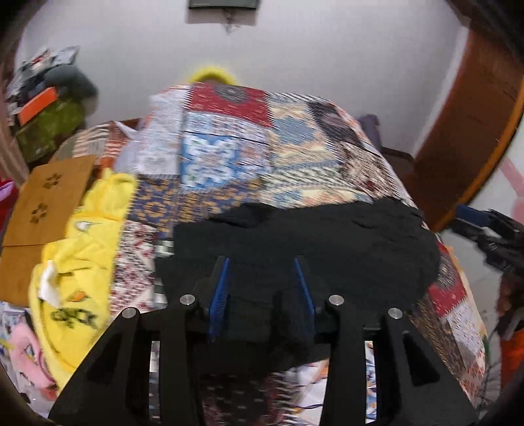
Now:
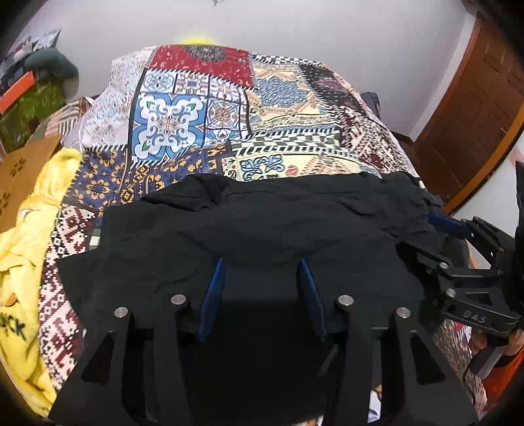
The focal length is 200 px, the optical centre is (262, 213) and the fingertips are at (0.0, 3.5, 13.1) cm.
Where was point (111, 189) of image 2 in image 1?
[167, 210]
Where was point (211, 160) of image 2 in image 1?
[251, 193]
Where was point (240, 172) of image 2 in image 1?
[274, 201]
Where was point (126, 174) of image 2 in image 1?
[178, 199]
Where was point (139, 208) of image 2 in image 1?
[206, 226]
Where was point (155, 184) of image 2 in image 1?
[208, 208]
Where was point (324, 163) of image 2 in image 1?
[330, 194]
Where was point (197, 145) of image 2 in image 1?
[235, 178]
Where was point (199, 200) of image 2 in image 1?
[250, 221]
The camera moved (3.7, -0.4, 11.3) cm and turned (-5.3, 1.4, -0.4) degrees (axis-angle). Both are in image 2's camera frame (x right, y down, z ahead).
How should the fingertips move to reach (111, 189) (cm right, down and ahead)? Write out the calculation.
Same point in image 1: (167, 210)
Lens distortion: too large to triangulate
Depth ≈ 24.0 cm
Right of the camera ≈ -23.0 cm
Down from the camera ≈ -3.6 cm
From the fingertips = (right, down, depth) − fingertips = (-23.0, -3.6, 24.0) − (0.0, 3.5, 13.1) = (-23.0, -7.1, 10.9) cm
Would closing now pinch that exact spot? no
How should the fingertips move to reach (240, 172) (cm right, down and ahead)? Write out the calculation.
Same point in image 1: (274, 201)
Lens distortion: small
Corrected for the turn = (274, 201) rotated by (5.3, -1.4, 0.4) degrees = (269, 182)
Disparity in x = 269 − 240 = 29 px
Pixels from centre = 269 − 262 = 7 px
Depth = (focal length × move right − pixels from centre × move ahead) ÷ disparity = (200 × 3.7 − 7 × 11.3) ÷ 29 = (740 − 79.1) ÷ 29 = 660.9 ÷ 29 = 22.8 cm
Right of the camera = (x − centre x) × depth ÷ focal length = (240 − 262) × 22.8 ÷ 200 = -2.5 cm
Down from the camera = (y − centre y) × depth ÷ focal length = (172 − 213) × 22.8 ÷ 200 = -4.7 cm
From the fingertips = (right, down, depth) − fingertips = (-2.5, -4.7, 22.8) − (0.0, 3.5, 13.1) = (-2.5, -8.2, 9.7) cm
Would closing now pinch that exact spot? no
